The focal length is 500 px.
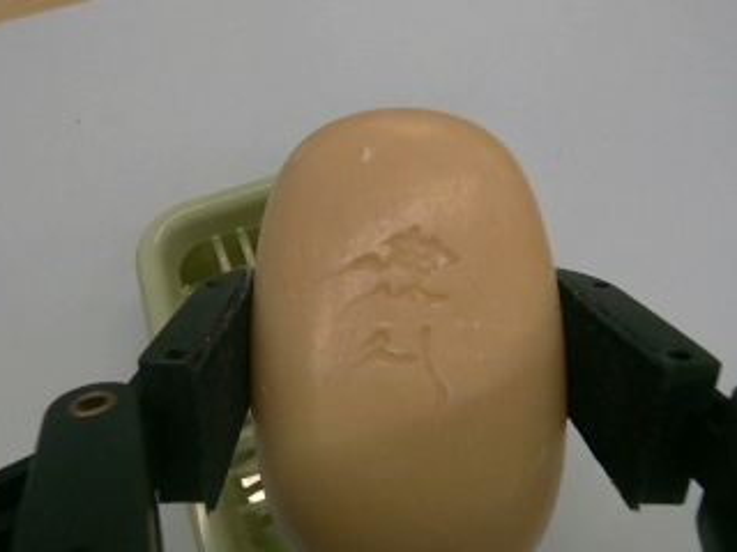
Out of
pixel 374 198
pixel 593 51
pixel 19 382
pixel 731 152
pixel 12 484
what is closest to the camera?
pixel 12 484

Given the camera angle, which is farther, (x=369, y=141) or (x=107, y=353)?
(x=107, y=353)

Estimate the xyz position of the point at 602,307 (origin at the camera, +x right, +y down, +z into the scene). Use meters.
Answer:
(0.038, 0.005, 0.083)

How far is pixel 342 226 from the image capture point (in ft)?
0.27

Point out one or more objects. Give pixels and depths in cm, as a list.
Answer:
- pale green slotted soap dish (206,247): 17.0 cm

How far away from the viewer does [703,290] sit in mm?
189

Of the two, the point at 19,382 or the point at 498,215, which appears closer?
the point at 498,215

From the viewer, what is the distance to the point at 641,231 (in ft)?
0.66

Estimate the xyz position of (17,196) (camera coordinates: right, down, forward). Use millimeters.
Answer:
(-147, -33, 202)

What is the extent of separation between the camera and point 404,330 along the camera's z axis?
7.7 centimetres

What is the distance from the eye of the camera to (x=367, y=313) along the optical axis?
0.08 m

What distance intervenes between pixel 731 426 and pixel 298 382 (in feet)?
0.19

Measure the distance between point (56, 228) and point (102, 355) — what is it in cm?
6.2

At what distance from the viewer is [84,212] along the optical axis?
0.654ft

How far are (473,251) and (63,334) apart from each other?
0.521 feet

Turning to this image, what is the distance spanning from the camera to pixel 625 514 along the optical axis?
0.15 meters

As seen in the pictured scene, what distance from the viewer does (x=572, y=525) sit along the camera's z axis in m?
0.15

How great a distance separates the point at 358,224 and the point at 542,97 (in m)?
0.19
